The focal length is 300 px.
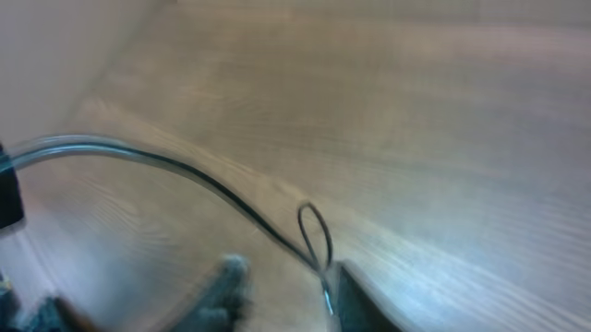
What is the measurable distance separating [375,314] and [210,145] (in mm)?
553

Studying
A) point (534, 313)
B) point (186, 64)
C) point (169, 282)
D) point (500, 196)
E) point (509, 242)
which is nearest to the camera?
point (534, 313)

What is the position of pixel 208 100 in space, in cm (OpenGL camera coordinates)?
(-18.1, 13.9, -64.3)

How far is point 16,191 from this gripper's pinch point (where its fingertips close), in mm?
197

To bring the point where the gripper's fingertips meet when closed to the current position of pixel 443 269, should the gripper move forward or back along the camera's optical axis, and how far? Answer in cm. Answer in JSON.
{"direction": "forward", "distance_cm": 25.3}

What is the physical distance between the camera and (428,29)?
1.686 ft

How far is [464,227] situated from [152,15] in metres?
1.004

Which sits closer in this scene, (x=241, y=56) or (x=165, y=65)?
(x=241, y=56)

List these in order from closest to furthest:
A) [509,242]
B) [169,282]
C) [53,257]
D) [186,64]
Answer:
[509,242], [169,282], [53,257], [186,64]

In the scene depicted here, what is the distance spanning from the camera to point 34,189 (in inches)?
29.30

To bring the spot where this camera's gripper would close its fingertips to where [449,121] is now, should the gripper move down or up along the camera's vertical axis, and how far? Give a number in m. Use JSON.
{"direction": "up", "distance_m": 0.097}

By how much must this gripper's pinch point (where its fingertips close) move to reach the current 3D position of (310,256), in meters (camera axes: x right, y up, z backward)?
(0.025, -0.092, -0.318)

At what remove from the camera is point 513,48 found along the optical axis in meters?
0.441

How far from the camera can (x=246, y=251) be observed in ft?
1.481

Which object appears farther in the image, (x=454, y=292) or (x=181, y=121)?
(x=181, y=121)

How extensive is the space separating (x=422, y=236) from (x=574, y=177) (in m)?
0.182

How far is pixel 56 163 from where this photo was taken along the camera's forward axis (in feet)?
2.484

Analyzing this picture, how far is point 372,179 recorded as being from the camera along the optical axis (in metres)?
0.430

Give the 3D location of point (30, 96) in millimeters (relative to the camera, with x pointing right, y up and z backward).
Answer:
(-668, 174, -754)

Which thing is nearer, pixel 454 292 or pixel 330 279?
pixel 454 292

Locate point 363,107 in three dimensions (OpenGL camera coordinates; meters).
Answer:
(0.116, 0.094, -0.491)

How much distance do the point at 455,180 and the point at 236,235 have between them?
32.4 cm

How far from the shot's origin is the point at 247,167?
1.715ft

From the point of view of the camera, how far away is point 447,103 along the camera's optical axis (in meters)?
0.440

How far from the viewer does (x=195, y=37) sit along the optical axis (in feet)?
2.554

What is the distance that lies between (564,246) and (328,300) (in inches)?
10.52

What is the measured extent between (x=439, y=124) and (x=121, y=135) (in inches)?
26.55
